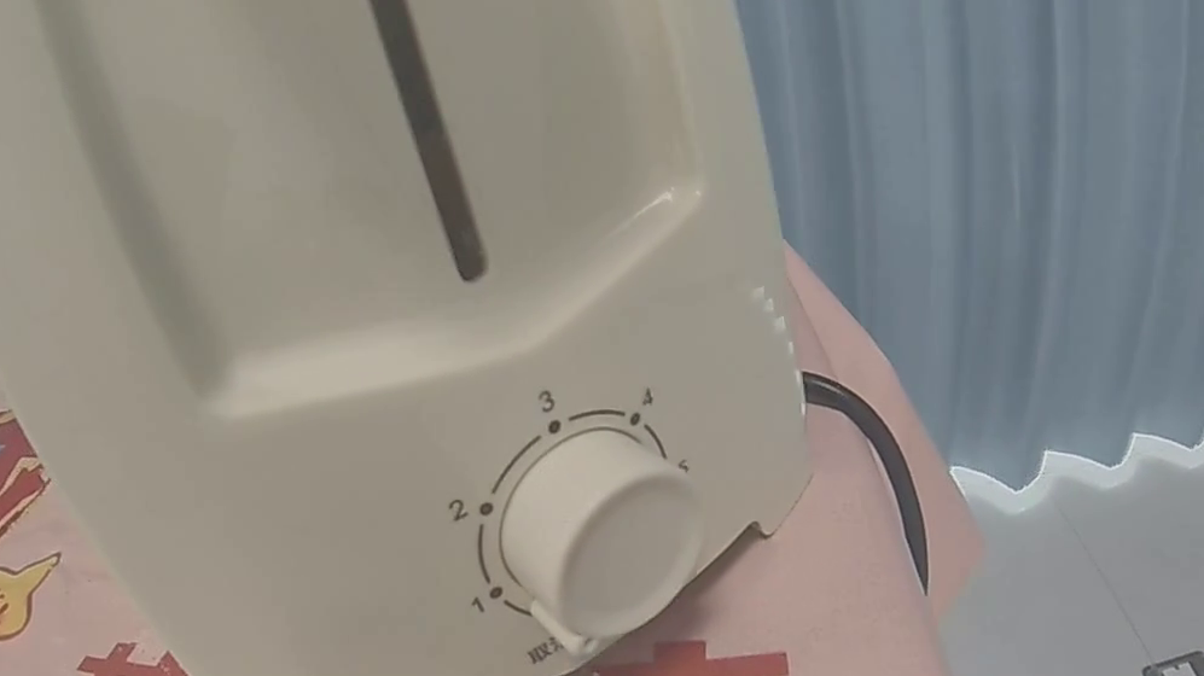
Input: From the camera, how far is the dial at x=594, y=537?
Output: It's about 8 cm away.
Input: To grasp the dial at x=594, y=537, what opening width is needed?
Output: I'd say 3 cm.
